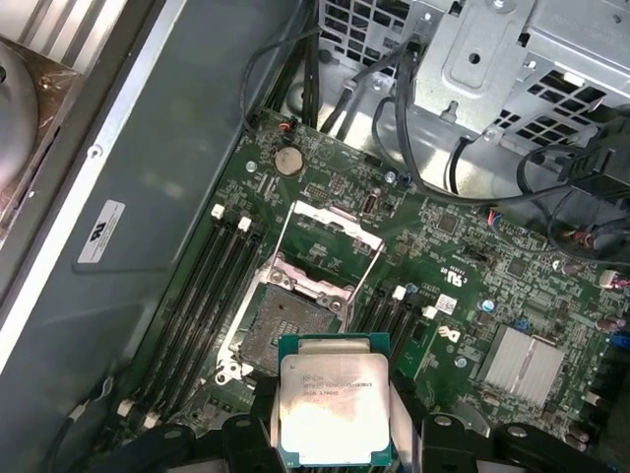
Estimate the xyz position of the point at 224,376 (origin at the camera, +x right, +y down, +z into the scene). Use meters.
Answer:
(-0.062, 0.096, 0.275)

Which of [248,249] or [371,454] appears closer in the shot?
[371,454]

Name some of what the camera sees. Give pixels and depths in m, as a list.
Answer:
- green circuit board (443, 247): 0.280 m
- cpu cover (335, 219): 0.281 m
- finned heat sink (523, 360): 0.265 m

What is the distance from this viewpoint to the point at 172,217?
0.786ft

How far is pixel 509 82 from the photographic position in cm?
20.2

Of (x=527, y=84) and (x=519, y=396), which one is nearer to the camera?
(x=527, y=84)

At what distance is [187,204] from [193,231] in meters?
0.03

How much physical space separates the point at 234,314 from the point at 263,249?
0.165 feet

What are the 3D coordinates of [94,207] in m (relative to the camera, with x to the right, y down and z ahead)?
(-0.088, -0.013, 0.156)

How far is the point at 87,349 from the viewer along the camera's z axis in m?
0.21

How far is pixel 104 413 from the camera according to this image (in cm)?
27.3

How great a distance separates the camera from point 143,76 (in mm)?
136

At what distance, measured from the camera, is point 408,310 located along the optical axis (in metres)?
0.27

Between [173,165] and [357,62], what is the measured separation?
0.546ft

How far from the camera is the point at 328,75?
30.5cm

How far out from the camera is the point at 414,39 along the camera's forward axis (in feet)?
0.77

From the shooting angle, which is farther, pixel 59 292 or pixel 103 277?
pixel 103 277

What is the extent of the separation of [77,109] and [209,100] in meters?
0.09
